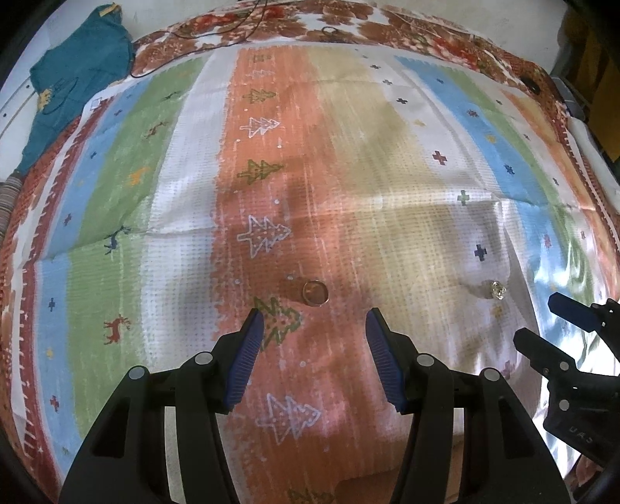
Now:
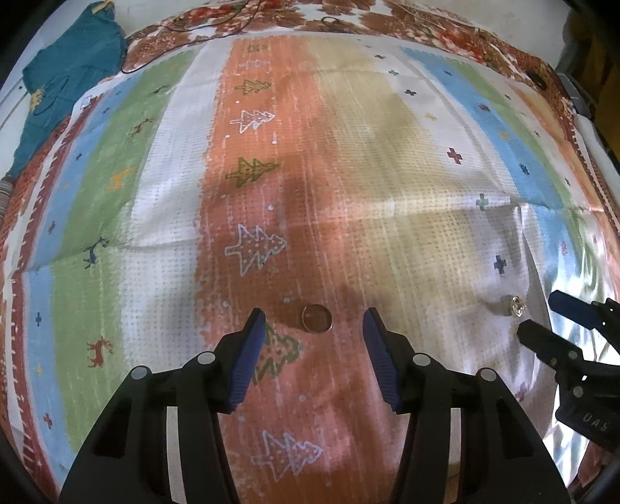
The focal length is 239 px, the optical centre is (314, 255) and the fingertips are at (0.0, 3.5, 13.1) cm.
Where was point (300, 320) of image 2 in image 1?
[301, 294]
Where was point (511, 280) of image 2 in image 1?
[492, 266]
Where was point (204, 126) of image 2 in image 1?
[216, 131]
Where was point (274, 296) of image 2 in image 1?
[280, 275]
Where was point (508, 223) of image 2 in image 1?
[488, 216]
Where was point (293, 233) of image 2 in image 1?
[296, 223]
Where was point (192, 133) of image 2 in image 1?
[205, 137]
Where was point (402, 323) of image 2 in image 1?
[389, 299]
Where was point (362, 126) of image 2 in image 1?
[357, 132]
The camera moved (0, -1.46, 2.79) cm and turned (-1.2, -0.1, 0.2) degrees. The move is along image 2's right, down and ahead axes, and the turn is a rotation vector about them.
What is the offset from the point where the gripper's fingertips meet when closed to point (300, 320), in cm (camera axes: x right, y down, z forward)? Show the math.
Match in image 1: (301, 294)
Lens distortion: small
Without the rotation = (301, 294) rotated by (1.2, 0.1, -0.2) degrees = (302, 289)
Parallax in y = 289 − 320 = -31 px
Pixels from centre = 289 − 255 = 34 px
Depth = (focal length × move down − pixels from centre × move ahead) ÷ parallax = (239 × (-1.46) − 34 × 2.79) ÷ (-31) = (-348.94 − 94.86) ÷ (-31) = -443.8 ÷ (-31) = 14.3 cm
Right of the camera = (x − centre x) × depth ÷ focal length = (300 − 314) × 14.3 ÷ 239 = -0.8 cm
Down from the camera = (y − centre y) × depth ÷ focal length = (320 − 255) × 14.3 ÷ 239 = 3.9 cm
From the fingertips = (right, down, depth) − fingertips = (-0.8, 3.9, 14.3) − (0.0, 3.5, 13.1) = (-0.8, 0.4, 1.2) cm
Between the fingers? maybe
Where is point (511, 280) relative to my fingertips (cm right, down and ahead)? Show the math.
Match in image 1: (492, 266)
Lens distortion: too large to triangulate
Depth by eye ≈ 15.1 cm
Right of the camera ≈ 16.9 cm
Down from the camera ≈ 2.1 cm
From the fingertips = (right, down, depth) − fingertips = (16.9, 2.1, 15.1) − (0.0, 3.5, 13.1) = (16.9, -1.4, 2.0) cm
Between the fingers? no
